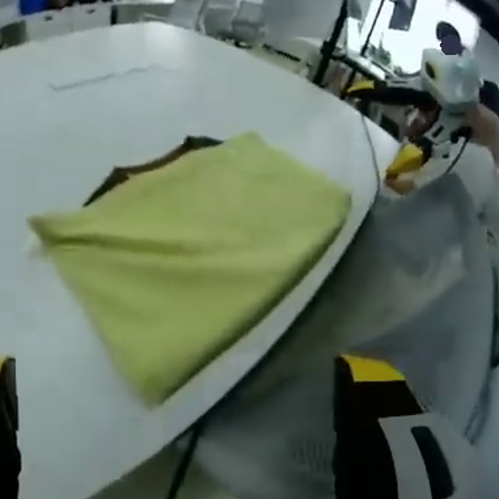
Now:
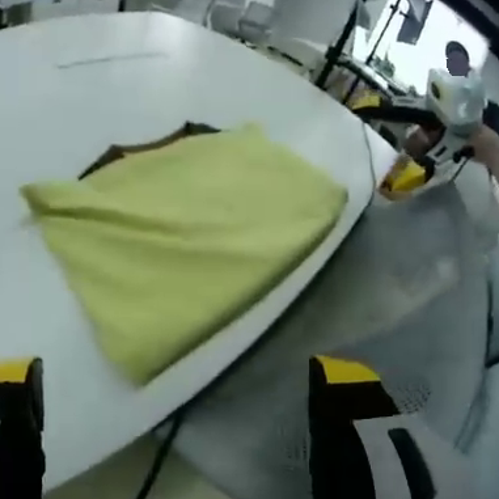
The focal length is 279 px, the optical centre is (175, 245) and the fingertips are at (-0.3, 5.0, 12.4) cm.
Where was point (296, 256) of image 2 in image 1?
[304, 263]
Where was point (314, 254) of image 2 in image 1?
[323, 260]
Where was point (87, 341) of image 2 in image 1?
[102, 365]
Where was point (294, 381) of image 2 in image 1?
[307, 388]
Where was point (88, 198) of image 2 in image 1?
[96, 225]
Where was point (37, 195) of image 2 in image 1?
[46, 226]
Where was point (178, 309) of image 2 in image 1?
[190, 328]
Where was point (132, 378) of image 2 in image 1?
[147, 397]
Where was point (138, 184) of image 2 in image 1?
[144, 207]
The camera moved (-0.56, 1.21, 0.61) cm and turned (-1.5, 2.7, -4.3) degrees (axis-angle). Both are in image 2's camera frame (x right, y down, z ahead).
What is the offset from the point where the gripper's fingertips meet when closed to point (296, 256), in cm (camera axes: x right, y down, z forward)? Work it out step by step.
Match in image 1: (304, 263)
Lens distortion: too large to triangulate
Depth by eye ≈ 26.8 cm
Right of the camera ≈ 12.5 cm
Down from the camera ≈ 1.1 cm
Offset = (right, down, depth) - fingertips = (12.5, 1.1, 26.8) - (-0.3, 5.0, 12.4) = (12.8, -3.9, 14.4) cm
Between the fingers? no
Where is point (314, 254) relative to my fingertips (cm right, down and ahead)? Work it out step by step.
Match in image 1: (323, 260)
Lens distortion: too large to triangulate
Depth by eye ≈ 28.8 cm
Right of the camera ≈ 15.8 cm
Down from the camera ≈ 1.1 cm
Offset = (right, down, depth) - fingertips = (15.8, 1.1, 28.8) - (-0.3, 5.0, 12.4) = (16.1, -3.9, 16.4) cm
Between the fingers? no
